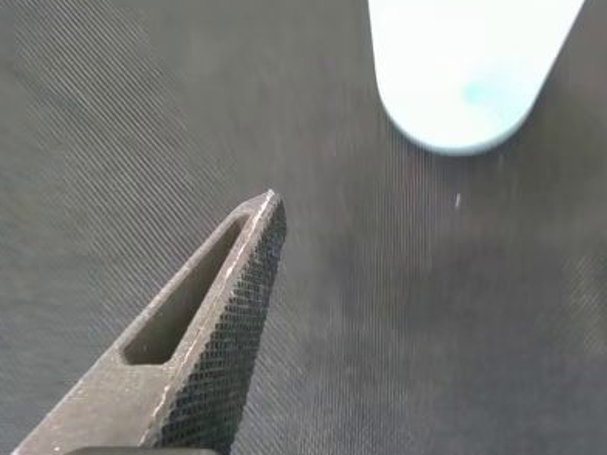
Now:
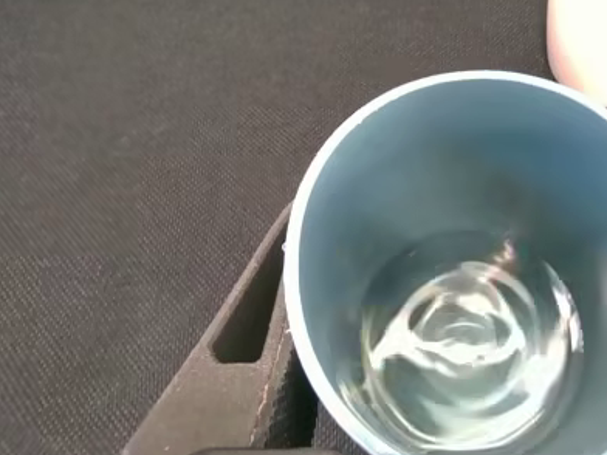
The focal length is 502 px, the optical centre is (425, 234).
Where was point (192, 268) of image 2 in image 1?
[221, 28]
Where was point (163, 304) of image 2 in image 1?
[197, 52]
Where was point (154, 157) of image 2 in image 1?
out of view
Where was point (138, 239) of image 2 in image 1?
[174, 5]
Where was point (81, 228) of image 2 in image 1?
out of view
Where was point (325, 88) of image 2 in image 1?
out of view
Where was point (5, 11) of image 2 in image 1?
out of view
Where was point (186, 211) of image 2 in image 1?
out of view
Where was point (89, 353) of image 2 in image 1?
[139, 83]
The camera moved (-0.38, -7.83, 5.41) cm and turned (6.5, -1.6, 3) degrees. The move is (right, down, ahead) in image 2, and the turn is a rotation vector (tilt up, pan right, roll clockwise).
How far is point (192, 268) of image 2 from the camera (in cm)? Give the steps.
Match in image 1: (221, 28)
Lens distortion: small
Corrected for the turn = (221, 28) rotated by (-6.5, 1.6, -3) degrees = (236, 104)
Disparity in y = 104 - 268 = -164 px
Pixels from centre = 104 - 234 = -130 px
Depth = (focal length × move down - pixels from centre × move ahead) / disparity = (502 × (-7.83) - (-130) × 5.41) / (-164) = (-3930.66 - (-703.3)) / (-164) = -3227.36 / (-164) = 19.7 cm
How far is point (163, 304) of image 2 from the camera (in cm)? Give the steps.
Match in image 1: (197, 52)
Lens distortion: small
Corrected for the turn = (197, 52) rotated by (-6.5, 1.6, -3) degrees = (213, 127)
Disparity in y = 127 - 304 = -177 px
Pixels from centre = 127 - 234 = -107 px
Depth = (focal length × move down - pixels from centre × move ahead) / disparity = (502 × (-7.83) - (-107) × 5.41) / (-177) = (-3930.66 - (-578.87)) / (-177) = -3351.79 / (-177) = 18.9 cm
